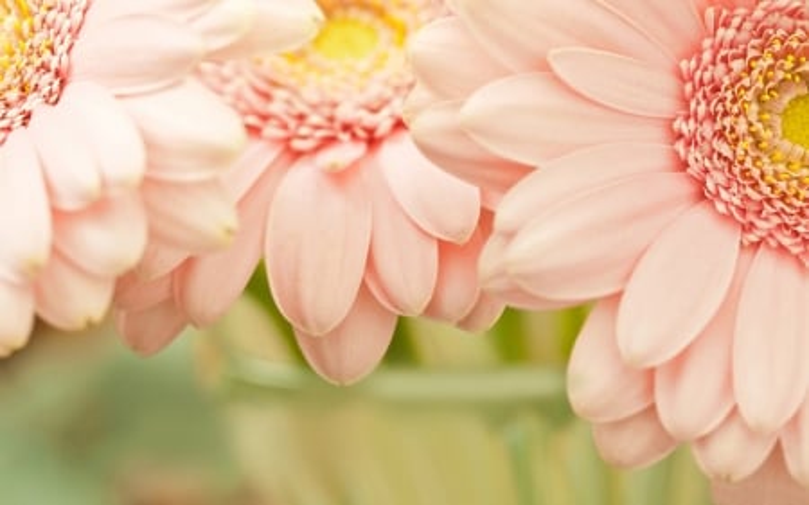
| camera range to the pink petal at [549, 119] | 37 cm |
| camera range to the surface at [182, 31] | 36 cm |
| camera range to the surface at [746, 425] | 37 cm |
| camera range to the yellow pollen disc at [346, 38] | 43 cm |
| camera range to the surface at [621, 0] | 37 cm |
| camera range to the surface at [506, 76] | 37 cm |
